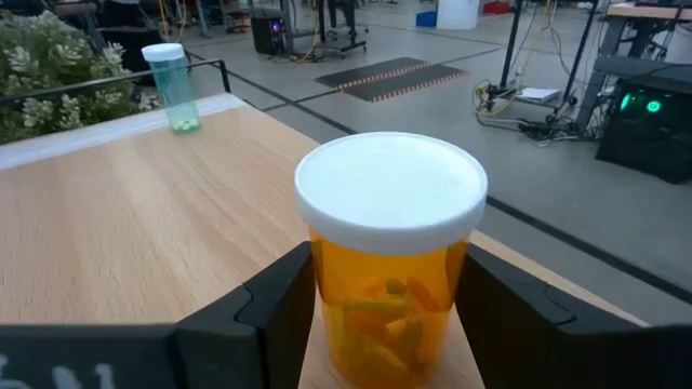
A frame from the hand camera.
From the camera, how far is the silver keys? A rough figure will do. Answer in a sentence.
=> I can't see the silver keys here.
At which pixel can you see a large orange white-capped bottle, and how far away, in meters?
=> (390, 269), 0.08 meters
Of the two, the spot at (593, 249) and the spot at (76, 135), which one is farther back? Answer in a sentence.
=> The farther one is the spot at (593, 249).
